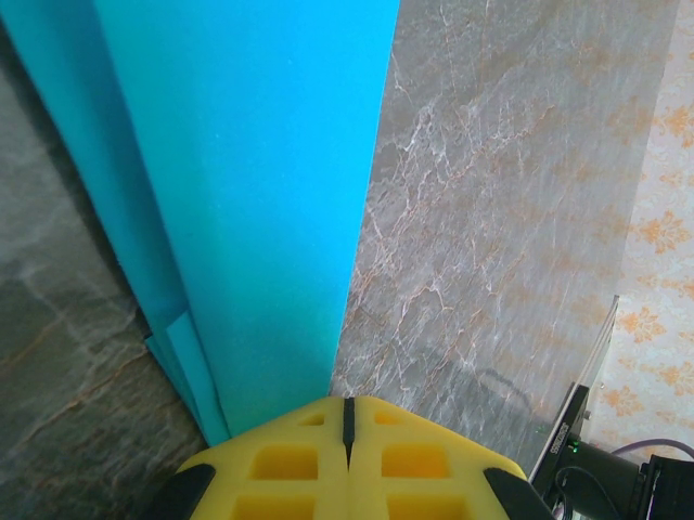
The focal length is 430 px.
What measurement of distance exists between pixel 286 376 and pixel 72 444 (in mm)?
34

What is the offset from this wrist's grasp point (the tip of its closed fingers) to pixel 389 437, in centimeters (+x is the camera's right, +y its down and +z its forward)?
(0.7, -0.5, -2.1)

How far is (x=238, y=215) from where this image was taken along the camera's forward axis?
2.40 inches

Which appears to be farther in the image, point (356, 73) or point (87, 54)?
point (356, 73)

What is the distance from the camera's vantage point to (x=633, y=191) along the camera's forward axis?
0.48 meters

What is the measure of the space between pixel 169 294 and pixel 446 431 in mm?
51

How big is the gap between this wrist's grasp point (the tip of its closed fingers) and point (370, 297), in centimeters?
2.7

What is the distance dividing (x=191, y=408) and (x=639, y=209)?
0.66m

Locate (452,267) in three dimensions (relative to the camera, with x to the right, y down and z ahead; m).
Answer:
(0.034, 0.002, 0.132)

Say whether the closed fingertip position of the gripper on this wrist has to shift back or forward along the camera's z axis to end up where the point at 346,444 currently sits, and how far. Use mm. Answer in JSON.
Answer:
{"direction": "back", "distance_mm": 24}

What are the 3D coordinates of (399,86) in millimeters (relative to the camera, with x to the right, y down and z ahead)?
(12, -37, 90)

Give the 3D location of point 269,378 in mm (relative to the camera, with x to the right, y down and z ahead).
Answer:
(-13, 21, 74)

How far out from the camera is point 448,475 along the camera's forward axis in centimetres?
6.3

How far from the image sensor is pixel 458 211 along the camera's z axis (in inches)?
4.96

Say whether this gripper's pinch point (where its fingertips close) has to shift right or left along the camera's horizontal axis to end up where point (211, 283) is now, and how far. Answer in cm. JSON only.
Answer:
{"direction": "left", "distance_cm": 2.0}

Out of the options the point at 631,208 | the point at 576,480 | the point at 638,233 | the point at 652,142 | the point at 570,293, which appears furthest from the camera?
the point at 638,233

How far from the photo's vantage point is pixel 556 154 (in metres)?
0.20

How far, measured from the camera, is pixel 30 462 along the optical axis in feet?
0.16

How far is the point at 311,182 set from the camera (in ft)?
0.23

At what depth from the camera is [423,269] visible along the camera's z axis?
11.7 cm

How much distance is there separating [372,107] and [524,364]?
0.21m

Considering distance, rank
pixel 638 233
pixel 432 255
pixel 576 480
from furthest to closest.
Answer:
1. pixel 638 233
2. pixel 576 480
3. pixel 432 255

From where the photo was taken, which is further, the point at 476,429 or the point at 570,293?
the point at 570,293

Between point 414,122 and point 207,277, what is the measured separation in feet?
0.20

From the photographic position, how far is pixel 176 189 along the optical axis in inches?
2.12

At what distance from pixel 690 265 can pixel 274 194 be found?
673mm

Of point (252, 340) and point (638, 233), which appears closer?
point (252, 340)
